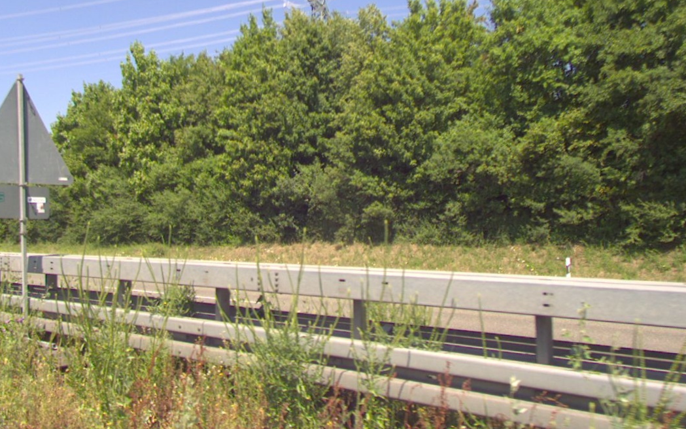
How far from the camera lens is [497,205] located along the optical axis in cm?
2775

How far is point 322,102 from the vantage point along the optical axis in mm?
34313

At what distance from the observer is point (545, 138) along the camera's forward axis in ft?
85.8

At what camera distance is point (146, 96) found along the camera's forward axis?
141 feet

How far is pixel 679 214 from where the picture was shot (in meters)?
23.7

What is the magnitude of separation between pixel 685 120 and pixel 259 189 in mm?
18854

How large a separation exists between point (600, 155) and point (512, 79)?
17.2 feet

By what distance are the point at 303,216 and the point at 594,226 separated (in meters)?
14.3

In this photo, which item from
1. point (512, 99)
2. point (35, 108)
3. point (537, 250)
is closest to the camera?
point (35, 108)

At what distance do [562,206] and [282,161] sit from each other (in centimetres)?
1373

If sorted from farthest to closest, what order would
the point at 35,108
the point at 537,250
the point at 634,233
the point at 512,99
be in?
the point at 512,99 → the point at 537,250 → the point at 634,233 → the point at 35,108

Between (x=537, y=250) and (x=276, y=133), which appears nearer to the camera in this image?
(x=537, y=250)

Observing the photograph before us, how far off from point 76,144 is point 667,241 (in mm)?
37715

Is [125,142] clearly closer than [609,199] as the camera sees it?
No

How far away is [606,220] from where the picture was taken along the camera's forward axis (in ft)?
84.8

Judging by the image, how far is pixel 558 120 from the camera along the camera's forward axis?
1089 inches

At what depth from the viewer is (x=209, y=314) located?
11.6m

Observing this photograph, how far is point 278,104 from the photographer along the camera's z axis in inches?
1327

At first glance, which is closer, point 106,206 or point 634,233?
point 634,233

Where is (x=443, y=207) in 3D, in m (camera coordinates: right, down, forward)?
(4.26, -0.30, 29.27)

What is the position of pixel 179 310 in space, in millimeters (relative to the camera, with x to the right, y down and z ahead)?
(-3161, 1809, 12320)

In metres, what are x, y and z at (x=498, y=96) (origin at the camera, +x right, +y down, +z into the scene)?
(7.01, -5.27, 31.05)

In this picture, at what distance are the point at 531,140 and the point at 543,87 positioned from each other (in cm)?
287
